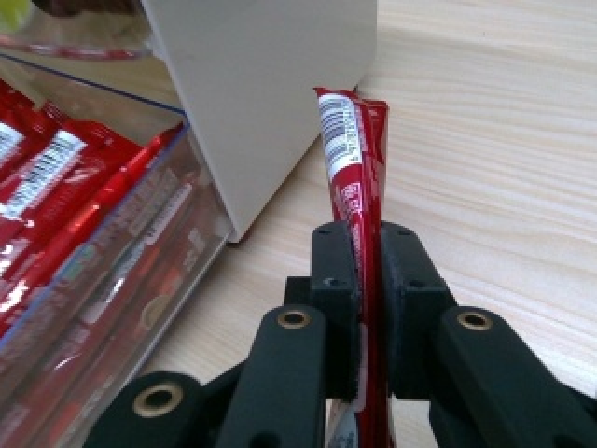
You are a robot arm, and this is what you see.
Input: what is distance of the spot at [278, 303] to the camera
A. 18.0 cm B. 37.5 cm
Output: A.
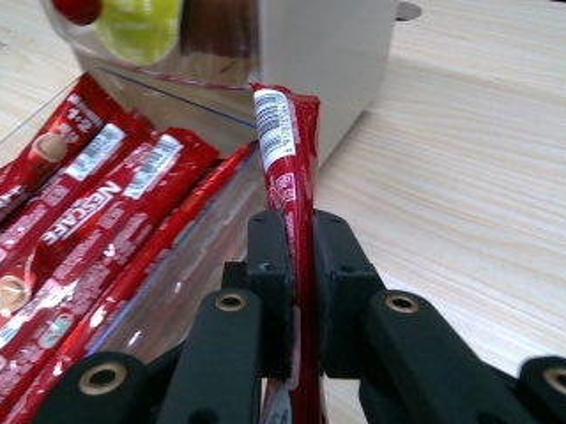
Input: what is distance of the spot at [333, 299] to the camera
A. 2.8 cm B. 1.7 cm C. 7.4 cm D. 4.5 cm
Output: C.
